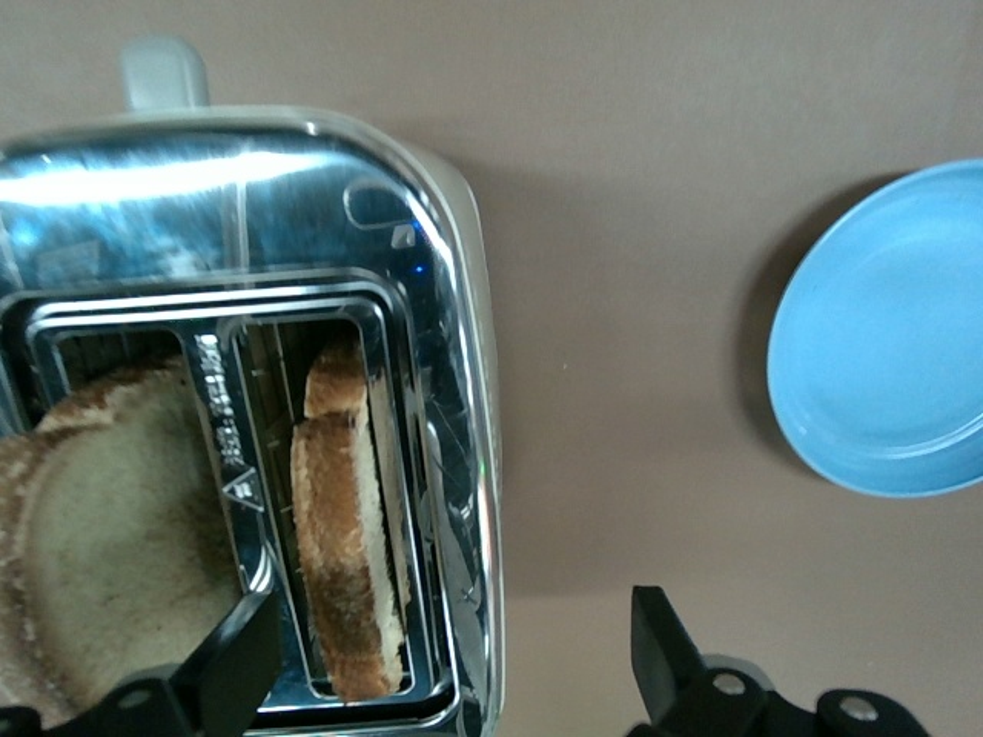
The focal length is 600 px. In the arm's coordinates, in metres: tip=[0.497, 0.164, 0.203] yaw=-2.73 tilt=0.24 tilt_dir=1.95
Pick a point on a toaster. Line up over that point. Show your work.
Toaster: at (209, 234)
Where the gripper would land: (465, 532)
Error right in the image ≈ -0.064 m
Error up in the image ≈ 0.098 m
Image right, in the arm's axes = (cos(yaw), sin(yaw)) = (cos(-2.73), sin(-2.73)) = (-0.916, -0.400)
Image up, in the arm's axes = (-sin(yaw), cos(yaw)) = (0.400, -0.916)
Move = error right * image right + error up * image up = -0.064 * (-0.916, -0.400) + 0.098 * (0.400, -0.916) = (0.098, -0.064) m
New position = tip + move = (0.497, 0.164) + (0.098, -0.064) = (0.595, 0.100) m
Length of the move = sqrt(0.098^2 + (-0.064)^2) = 0.117 m
Lined up to begin with (within 0.02 m)? 0.117 >= 0.02, so no
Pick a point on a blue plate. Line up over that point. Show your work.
Blue plate: at (876, 352)
Where the gripper would land: (465, 532)
Error right in the image ≈ 0.239 m
Error up in the image ≈ 0.004 m
Image right, in the arm's axes = (cos(yaw), sin(yaw)) = (cos(-2.73), sin(-2.73)) = (-0.916, -0.400)
Image up, in the arm's axes = (-sin(yaw), cos(yaw)) = (0.400, -0.916)
Move = error right * image right + error up * image up = 0.239 * (-0.916, -0.400) + 0.004 * (0.400, -0.916) = (-0.217, -0.099) m
New position = tip + move = (0.497, 0.164) + (-0.217, -0.099) = (0.280, 0.065) m
Length of the move = sqrt((-0.217)^2 + (-0.099)^2) = 0.239 m
Lined up to begin with (within 0.02 m)? 0.239 >= 0.02, so no
